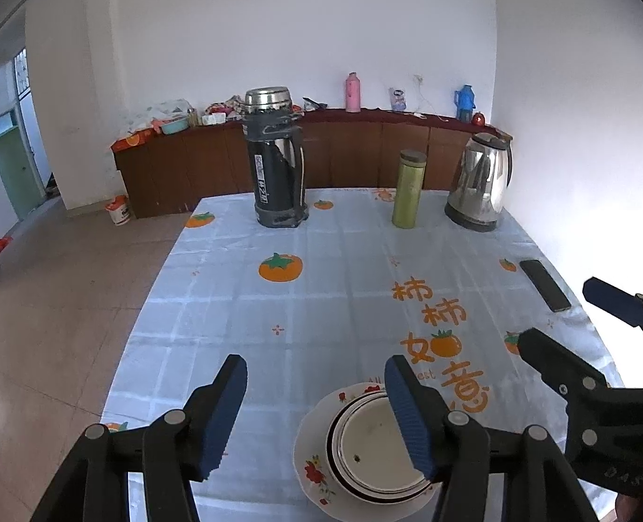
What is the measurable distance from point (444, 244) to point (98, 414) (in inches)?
66.35

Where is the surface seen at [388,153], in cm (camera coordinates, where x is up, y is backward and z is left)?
(90.8, -227.5, -56.5)

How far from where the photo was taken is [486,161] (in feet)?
2.002

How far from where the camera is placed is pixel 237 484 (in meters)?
0.266

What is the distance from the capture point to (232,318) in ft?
1.583

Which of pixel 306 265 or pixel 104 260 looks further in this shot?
pixel 104 260

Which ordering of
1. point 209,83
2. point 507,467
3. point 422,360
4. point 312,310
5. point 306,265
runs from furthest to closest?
1. point 209,83
2. point 306,265
3. point 312,310
4. point 422,360
5. point 507,467

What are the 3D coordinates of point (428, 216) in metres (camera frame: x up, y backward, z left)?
(0.125, -0.747, -0.291)

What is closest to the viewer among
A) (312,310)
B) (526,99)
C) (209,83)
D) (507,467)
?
(507,467)

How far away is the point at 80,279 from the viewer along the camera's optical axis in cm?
184.0

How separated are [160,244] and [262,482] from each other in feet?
7.599

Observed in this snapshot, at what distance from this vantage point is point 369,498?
19.8 cm

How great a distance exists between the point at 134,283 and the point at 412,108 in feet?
9.115

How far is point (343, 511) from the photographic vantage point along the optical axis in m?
0.215

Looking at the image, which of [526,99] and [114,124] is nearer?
[526,99]

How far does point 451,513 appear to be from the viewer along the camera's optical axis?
4.3 centimetres

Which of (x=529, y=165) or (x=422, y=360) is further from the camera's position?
(x=529, y=165)

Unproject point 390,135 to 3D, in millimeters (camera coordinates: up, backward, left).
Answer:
(1038, -2174, -563)

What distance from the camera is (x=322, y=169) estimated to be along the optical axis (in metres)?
2.366

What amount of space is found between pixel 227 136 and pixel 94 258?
64.88 inches

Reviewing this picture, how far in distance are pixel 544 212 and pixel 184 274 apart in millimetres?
2391

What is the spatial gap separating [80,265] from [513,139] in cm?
410.7

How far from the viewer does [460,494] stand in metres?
0.048
